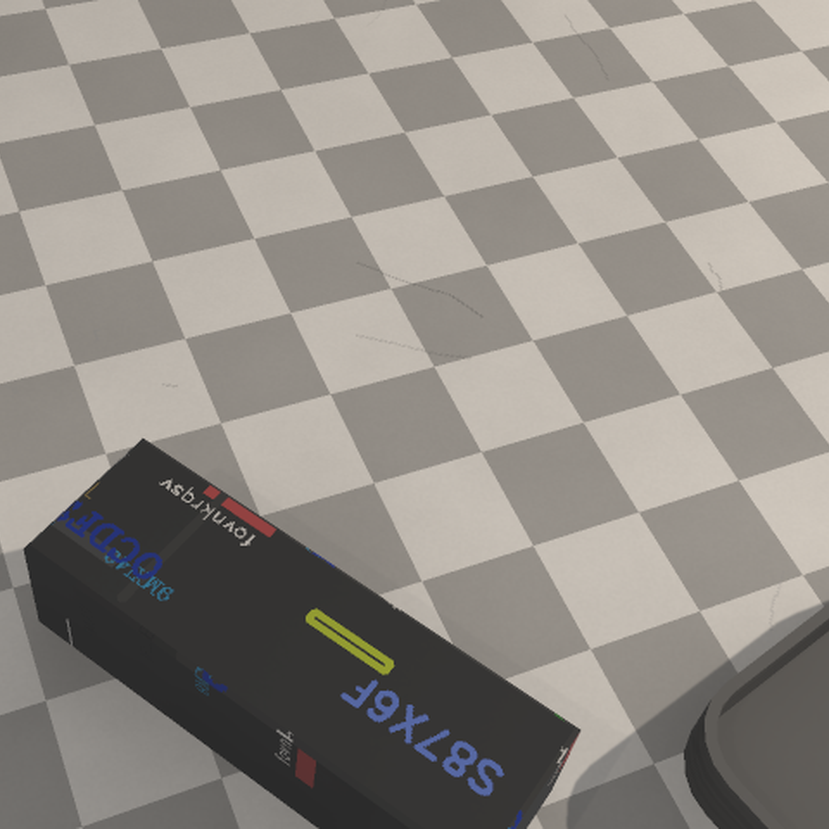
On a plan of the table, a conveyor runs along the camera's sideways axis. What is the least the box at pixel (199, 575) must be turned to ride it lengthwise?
Roughly 34°
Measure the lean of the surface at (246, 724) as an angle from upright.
Roughly 0°
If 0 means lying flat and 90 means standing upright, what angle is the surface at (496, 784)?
Roughly 0°
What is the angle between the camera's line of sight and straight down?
Roughly 38°
